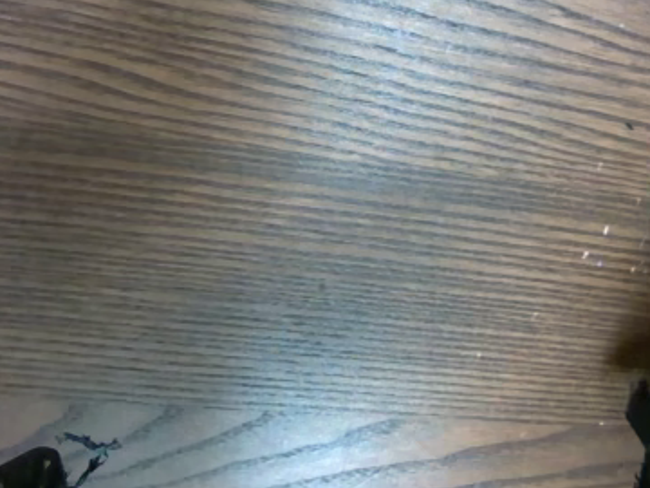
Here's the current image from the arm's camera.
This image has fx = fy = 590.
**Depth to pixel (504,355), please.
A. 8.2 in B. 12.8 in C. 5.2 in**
A

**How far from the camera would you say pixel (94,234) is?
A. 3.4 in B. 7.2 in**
B

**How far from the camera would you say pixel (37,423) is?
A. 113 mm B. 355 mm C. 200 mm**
C

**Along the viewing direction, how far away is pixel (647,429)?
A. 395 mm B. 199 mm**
B

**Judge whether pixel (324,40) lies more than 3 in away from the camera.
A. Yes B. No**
A

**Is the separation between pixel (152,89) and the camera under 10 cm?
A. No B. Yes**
A

